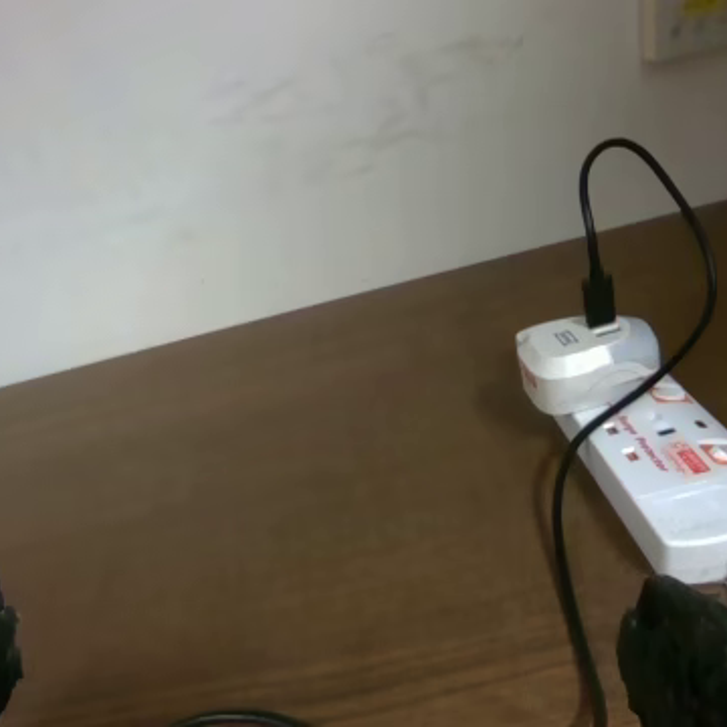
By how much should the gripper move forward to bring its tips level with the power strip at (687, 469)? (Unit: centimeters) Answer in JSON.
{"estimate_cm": 18.0}
